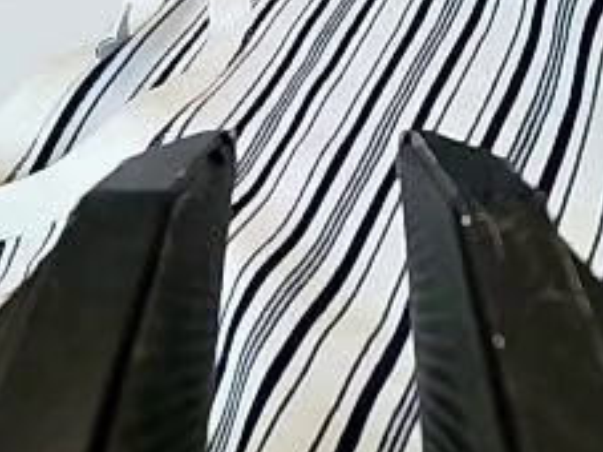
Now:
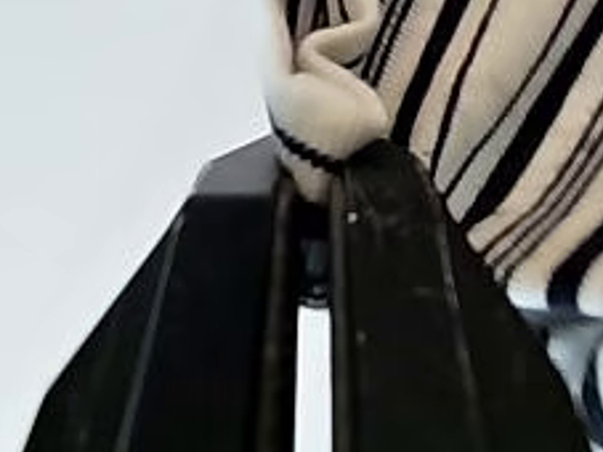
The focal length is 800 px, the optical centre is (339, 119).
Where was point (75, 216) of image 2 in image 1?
out of view
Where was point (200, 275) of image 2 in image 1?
on the gripper
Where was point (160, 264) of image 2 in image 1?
on the gripper
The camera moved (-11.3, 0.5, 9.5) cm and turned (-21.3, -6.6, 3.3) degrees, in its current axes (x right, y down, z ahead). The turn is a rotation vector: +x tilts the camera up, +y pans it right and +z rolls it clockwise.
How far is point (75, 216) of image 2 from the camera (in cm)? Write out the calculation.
Match in image 1: out of view, so can't triangulate
Estimated depth: about 18.3 cm
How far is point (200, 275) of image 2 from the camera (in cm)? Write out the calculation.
Match in image 1: it moves with the camera, so can't triangulate
Estimated depth: about 6.8 cm
